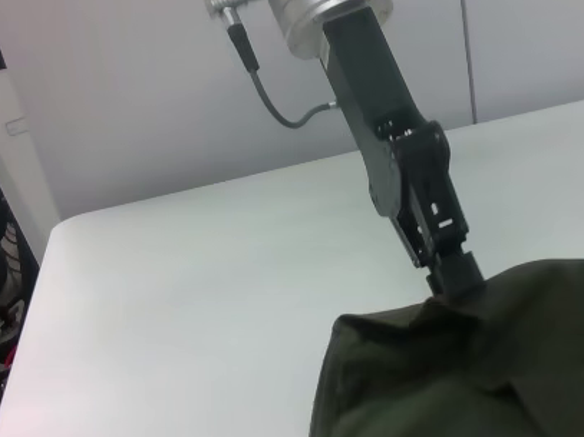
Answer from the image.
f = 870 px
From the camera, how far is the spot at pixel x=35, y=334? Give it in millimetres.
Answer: Around 571 millimetres.
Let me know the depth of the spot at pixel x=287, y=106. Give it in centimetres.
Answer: 77.9 centimetres, roughly.
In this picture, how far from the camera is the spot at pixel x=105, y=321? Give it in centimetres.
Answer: It's 56.8 centimetres away.
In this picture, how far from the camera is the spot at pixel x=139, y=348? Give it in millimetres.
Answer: About 524 millimetres from the camera.
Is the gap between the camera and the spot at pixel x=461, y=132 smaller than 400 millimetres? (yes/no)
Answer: No.
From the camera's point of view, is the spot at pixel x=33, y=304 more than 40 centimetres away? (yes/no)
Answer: Yes.
